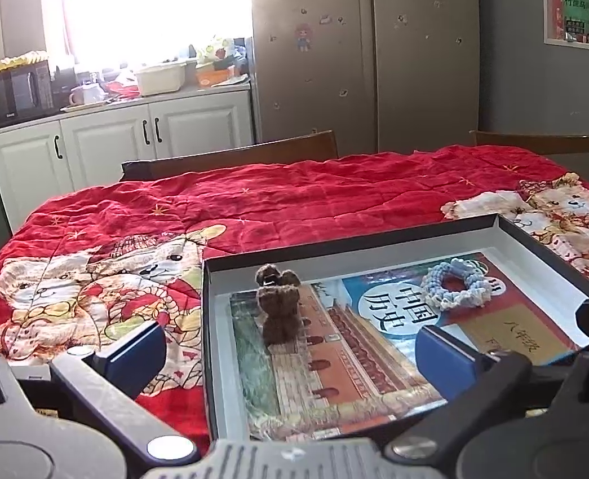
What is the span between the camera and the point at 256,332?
0.33 meters

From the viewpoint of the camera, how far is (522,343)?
0.29 meters

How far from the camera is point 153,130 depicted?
1.76m

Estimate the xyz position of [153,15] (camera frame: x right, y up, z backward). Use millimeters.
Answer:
(-760, 1190, -1926)

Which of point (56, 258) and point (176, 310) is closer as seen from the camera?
point (176, 310)

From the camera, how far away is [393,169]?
67.4cm

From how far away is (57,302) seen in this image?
38.7 cm

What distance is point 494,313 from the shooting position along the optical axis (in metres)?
0.33

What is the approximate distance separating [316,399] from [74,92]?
6.519 ft

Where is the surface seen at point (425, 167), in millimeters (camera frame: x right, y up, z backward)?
(220, 120, -676)

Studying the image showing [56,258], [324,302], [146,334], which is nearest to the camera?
[146,334]

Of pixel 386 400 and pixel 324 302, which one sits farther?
pixel 324 302

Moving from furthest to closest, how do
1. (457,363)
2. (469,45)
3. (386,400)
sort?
(469,45) > (386,400) > (457,363)

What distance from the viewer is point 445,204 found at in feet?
1.80

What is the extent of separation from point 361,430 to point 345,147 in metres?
1.42

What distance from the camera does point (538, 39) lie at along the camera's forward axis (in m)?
1.18

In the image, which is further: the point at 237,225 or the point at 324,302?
the point at 237,225

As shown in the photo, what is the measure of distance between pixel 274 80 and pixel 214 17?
0.89 m

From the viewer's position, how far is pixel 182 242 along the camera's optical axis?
0.49 meters

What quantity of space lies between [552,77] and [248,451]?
1.54 meters

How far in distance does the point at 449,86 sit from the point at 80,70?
1765 mm

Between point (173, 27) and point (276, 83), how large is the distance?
98.2cm

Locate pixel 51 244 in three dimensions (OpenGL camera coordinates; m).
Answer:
(-0.334, -0.008, -0.508)
